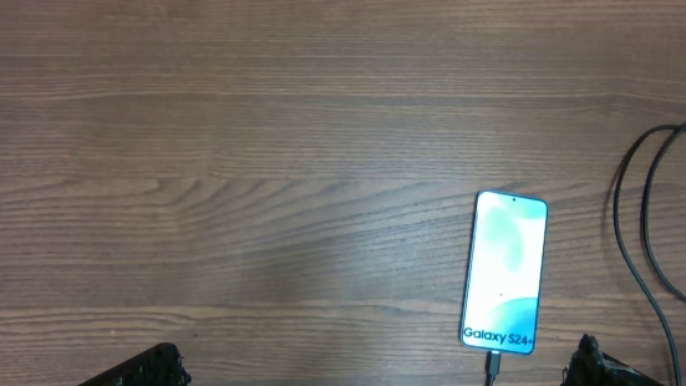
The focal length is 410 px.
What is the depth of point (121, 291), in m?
0.377
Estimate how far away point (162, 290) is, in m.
0.380
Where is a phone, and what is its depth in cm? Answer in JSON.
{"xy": [509, 232], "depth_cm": 41.3}
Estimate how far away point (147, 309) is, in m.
0.377
